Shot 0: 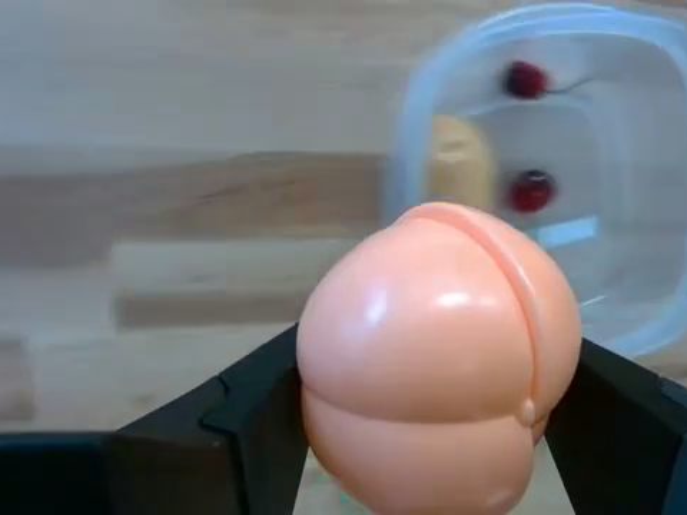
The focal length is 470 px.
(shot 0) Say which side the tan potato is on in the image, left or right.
right
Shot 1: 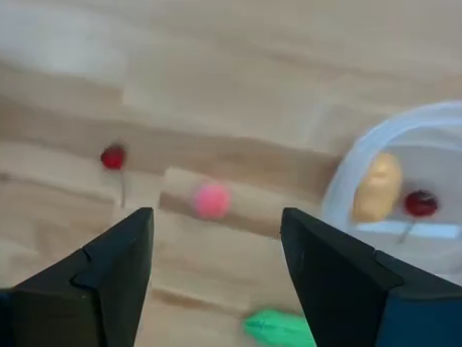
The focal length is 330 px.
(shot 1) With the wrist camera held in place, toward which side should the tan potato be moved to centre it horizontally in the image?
left
